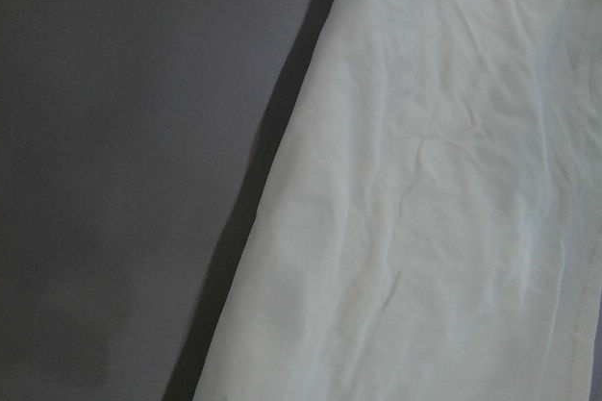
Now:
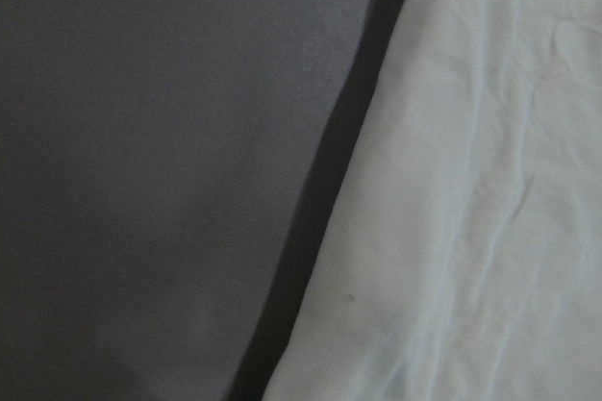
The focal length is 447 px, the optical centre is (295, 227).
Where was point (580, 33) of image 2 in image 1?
[443, 147]
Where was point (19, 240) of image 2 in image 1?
out of view
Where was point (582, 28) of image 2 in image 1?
[445, 143]
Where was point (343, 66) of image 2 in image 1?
[226, 207]
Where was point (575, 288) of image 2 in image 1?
[444, 358]
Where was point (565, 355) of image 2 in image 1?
out of view
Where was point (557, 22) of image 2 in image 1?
[420, 142]
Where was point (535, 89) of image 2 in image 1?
[400, 201]
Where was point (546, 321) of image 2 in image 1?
[417, 388]
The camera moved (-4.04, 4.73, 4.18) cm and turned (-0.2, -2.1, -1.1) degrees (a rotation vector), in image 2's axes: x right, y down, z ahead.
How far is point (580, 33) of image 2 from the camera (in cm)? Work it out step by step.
In image 1: (443, 147)
Lens distortion: small
With the camera's turn undone = (443, 147) rotated by (0.2, 2.1, 1.1) degrees = (463, 147)
Shift in x = 463 − 580 = -117 px
Pixels from centre = 463 − 295 = 168 px
Depth = (focal length × move right − pixels from centre × move ahead) / shift = (447 × (-4.04) − 168 × 4.18) / (-117) = (-1805.88 − 702.24) / (-117) = -2508.12 / (-117) = 21.4 cm
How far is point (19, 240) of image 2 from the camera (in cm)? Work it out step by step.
In image 1: out of view, so can't triangulate
Depth by eye ≈ 11.9 cm
